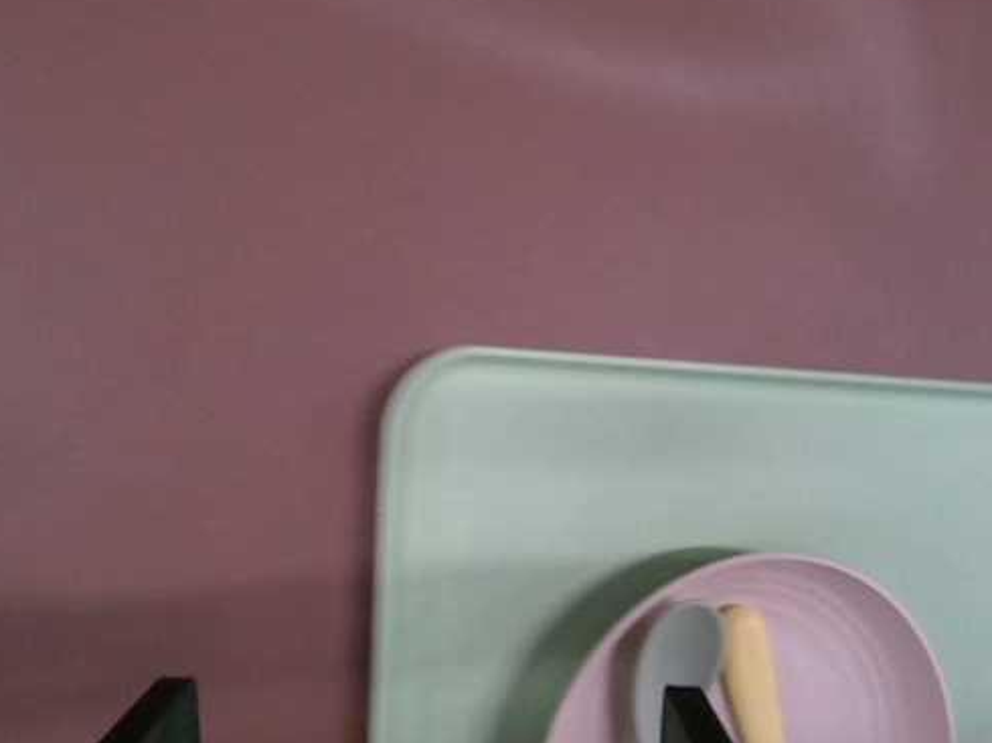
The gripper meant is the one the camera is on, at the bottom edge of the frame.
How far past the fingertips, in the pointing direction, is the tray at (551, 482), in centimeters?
15.1 centimeters
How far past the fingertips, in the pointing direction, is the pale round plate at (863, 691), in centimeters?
17.9 centimeters
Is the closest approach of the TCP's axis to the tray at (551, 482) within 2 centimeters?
No
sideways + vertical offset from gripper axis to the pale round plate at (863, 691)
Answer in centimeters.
Right by 18.1 centimeters, then down by 7.0 centimeters
